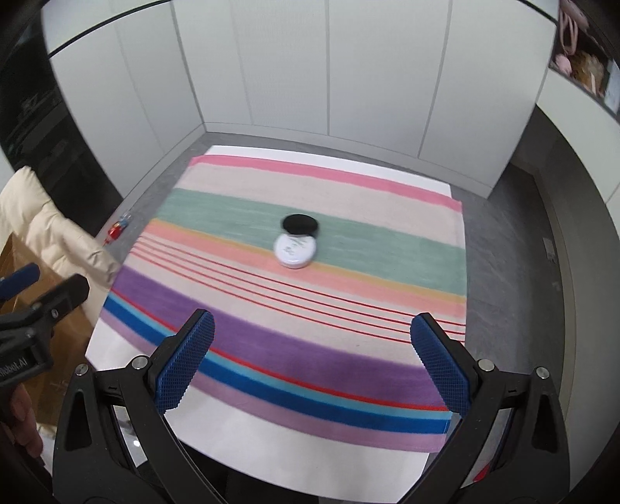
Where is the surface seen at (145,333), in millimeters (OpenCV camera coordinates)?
(-249, 132, 277)

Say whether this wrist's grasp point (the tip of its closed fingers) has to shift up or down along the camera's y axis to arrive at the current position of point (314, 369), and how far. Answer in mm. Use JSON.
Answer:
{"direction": "down", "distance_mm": 111}

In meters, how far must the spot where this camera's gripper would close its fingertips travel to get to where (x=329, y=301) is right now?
0.18

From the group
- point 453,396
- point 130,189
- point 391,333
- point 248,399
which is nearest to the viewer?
point 453,396

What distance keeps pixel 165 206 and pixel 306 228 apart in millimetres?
300

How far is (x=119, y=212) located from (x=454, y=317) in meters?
1.49

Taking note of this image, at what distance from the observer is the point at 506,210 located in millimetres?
972

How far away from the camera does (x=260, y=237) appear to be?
1.189ft

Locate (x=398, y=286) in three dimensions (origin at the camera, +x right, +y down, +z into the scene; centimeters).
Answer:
(11.9, 5.7, 30.9)

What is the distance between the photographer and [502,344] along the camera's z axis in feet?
2.07

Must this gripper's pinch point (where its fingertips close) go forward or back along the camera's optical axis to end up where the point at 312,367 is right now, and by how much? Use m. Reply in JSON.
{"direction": "forward", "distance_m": 0.129}

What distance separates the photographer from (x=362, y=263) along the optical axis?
1.088 ft

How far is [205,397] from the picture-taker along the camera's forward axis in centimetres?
23.5

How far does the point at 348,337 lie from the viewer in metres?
0.28

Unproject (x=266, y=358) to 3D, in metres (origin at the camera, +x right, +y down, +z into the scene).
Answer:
(-0.054, 0.139, 0.264)

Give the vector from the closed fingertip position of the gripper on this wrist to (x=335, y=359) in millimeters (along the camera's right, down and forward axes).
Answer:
(28, 101, 133)

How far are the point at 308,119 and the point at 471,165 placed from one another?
2.799ft

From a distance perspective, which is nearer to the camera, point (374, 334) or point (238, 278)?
point (374, 334)

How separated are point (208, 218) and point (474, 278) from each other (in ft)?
3.11

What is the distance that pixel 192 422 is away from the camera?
0.21 metres

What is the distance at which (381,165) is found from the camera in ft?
3.74

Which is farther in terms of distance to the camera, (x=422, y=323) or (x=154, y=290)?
(x=154, y=290)

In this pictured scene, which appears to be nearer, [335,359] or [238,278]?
[335,359]

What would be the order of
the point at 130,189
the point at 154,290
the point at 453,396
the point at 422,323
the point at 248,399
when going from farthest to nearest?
the point at 130,189 → the point at 154,290 → the point at 248,399 → the point at 422,323 → the point at 453,396

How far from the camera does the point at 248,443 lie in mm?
204

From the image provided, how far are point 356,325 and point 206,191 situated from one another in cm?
36.1
